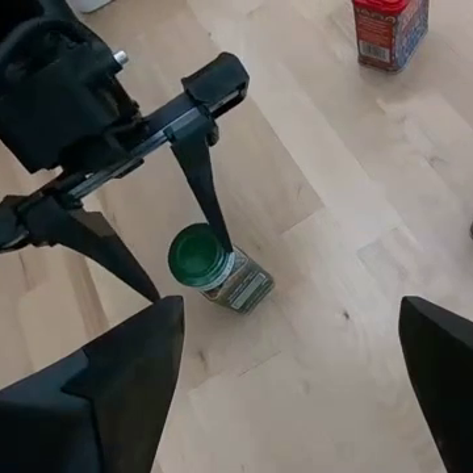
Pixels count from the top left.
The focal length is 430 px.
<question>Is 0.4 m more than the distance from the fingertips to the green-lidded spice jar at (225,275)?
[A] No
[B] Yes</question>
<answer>B</answer>
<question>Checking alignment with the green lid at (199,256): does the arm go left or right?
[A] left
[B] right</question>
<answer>A</answer>
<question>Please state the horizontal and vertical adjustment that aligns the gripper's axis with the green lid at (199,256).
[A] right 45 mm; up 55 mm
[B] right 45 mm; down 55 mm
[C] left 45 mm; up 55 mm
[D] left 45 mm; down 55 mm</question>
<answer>D</answer>
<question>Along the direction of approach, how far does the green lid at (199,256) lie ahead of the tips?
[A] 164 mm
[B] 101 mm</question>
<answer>A</answer>
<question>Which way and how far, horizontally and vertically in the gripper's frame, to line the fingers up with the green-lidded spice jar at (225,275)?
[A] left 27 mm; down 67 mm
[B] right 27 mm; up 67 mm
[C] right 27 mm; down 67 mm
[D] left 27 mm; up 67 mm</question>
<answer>A</answer>
